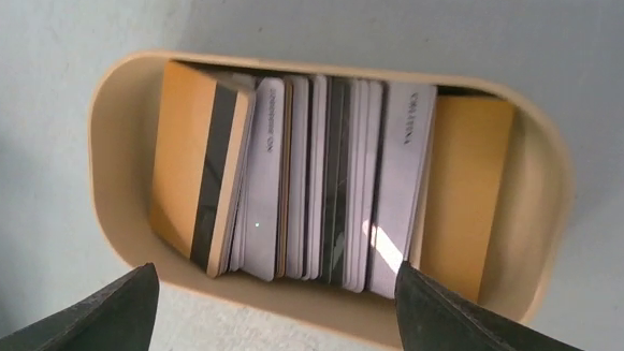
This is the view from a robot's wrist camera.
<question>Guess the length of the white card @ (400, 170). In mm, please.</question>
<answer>83 millimetres</answer>
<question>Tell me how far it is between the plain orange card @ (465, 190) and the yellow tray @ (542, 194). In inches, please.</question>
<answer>1.0 inches</answer>
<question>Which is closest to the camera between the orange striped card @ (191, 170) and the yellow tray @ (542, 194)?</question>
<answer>The yellow tray</answer>
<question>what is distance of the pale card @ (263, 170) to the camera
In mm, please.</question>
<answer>188 millimetres</answer>
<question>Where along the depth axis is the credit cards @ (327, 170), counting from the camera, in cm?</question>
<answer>18.3 centimetres</answer>
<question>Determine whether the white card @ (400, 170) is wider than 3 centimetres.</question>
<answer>Nope</answer>
